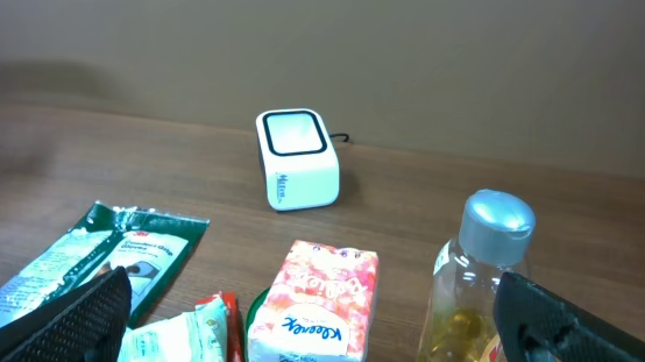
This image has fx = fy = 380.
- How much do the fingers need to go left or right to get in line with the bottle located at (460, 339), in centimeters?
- 7.5 centimeters right
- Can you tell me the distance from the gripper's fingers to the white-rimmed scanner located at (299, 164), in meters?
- around 0.350 meters
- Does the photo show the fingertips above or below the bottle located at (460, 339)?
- above
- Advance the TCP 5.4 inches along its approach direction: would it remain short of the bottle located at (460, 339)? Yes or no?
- no
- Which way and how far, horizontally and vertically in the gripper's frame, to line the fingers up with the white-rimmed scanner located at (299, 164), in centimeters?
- 1.8 centimeters left, then 12.7 centimeters down
